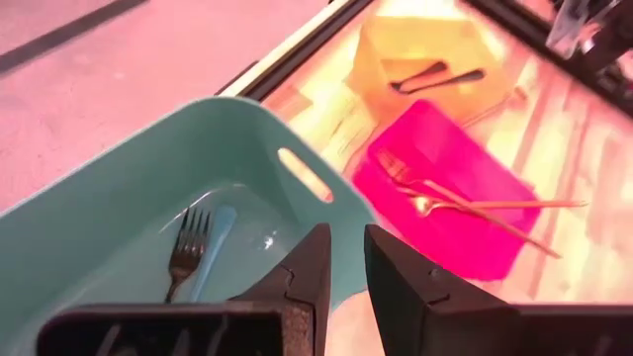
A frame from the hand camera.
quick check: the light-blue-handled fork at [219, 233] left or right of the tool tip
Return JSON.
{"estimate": "left"}

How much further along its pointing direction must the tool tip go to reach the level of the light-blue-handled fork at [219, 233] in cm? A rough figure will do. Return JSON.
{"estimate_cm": 18}

